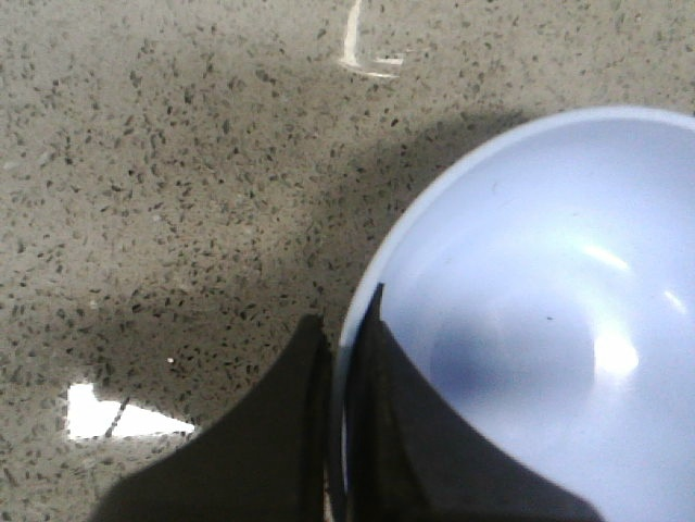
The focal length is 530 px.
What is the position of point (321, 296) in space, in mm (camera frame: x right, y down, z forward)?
(-8, 17, 162)

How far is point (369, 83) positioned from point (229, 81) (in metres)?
0.043

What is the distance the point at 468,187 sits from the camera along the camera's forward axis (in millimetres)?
133

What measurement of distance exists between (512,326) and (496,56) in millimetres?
87

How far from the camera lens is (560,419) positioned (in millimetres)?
162

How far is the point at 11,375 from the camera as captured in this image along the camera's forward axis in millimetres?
148

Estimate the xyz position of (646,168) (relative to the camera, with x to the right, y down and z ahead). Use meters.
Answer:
(0.076, -0.018, 0.137)

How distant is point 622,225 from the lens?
0.153m

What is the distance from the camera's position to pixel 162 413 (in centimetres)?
15.3

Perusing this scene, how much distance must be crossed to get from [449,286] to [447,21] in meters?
0.086

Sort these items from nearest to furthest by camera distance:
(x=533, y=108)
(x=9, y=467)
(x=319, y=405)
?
(x=319, y=405), (x=9, y=467), (x=533, y=108)

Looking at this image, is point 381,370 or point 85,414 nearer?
point 381,370

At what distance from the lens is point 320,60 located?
0.166m

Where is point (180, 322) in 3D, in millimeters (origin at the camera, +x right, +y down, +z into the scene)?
(-48, 24, 155)

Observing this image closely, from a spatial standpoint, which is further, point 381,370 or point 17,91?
point 17,91

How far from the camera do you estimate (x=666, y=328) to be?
0.159 m

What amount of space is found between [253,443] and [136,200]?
0.108m

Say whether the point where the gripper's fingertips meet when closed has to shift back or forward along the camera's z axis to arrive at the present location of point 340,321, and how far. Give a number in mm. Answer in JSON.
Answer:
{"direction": "forward", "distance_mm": 46}

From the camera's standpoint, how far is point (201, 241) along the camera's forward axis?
158 mm

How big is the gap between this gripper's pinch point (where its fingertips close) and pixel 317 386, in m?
0.034

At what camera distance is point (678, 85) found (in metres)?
0.186

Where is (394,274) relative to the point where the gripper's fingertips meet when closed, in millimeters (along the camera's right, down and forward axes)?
(13, -24, 23)

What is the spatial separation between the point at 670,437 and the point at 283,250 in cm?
12.5

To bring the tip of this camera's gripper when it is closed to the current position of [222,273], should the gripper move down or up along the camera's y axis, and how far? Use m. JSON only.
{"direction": "up", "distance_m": 0.023}

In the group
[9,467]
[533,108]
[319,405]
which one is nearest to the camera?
[319,405]

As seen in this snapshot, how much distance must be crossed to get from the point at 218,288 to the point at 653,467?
0.136m

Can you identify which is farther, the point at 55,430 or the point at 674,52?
the point at 674,52
